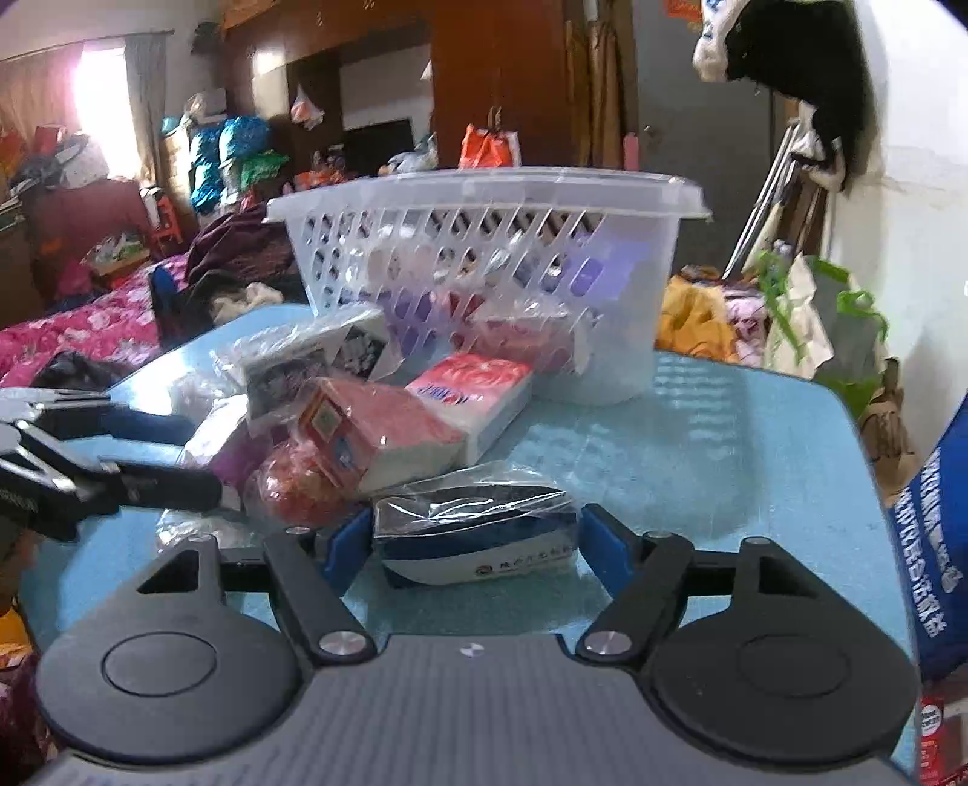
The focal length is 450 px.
Operator: In a top-to-bottom list of what's in the photo, would the bagged blue-and-white packet near (478, 539) be placed after the red-and-white tissue pack?
Robot: yes
Operator: If a second camera were placed far out along the first camera's view direction, facing back at it, which object would it see as closer, the bagged blue-and-white packet near (478, 539) or the red-and-white tissue pack?
Robot: the red-and-white tissue pack
Operator: If the bagged blue-and-white packet near (478, 539) is ranked as less distant from the camera than the red-and-white tissue pack, is that ranking correct or wrong?
Robot: correct
